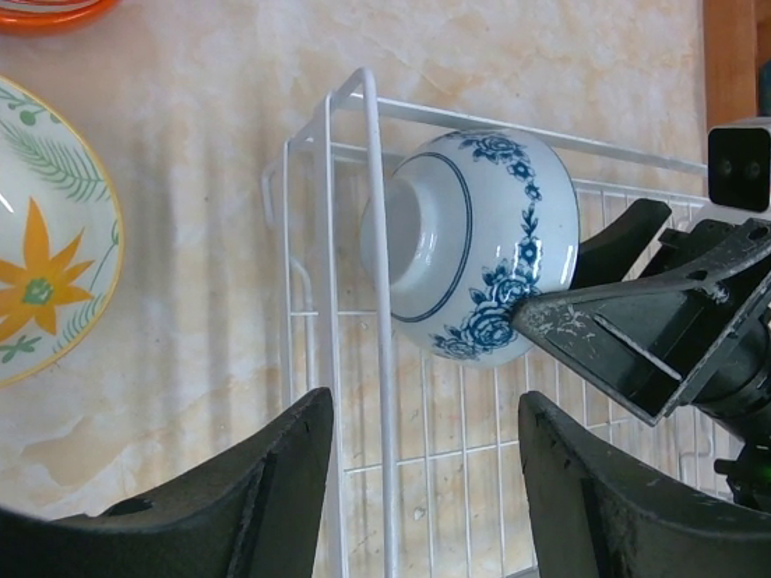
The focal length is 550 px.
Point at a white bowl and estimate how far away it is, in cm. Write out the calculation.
Pixel: (482, 226)
Edges: (478, 130), (489, 366)
Apparent size = √((489 − 478)² + (366 − 130)²) = 236 px
Real size ≈ 10.3 cm
Depth = focal length × real size ÷ apparent size = 550 × 10.3 ÷ 236 = 24.0 cm
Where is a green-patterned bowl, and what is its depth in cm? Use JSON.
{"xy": [45, 215], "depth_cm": 23.4}
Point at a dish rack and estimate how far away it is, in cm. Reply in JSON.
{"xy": [426, 439], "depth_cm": 36.4}
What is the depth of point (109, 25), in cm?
27.4
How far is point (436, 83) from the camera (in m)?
0.377
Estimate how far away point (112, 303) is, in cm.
27.1
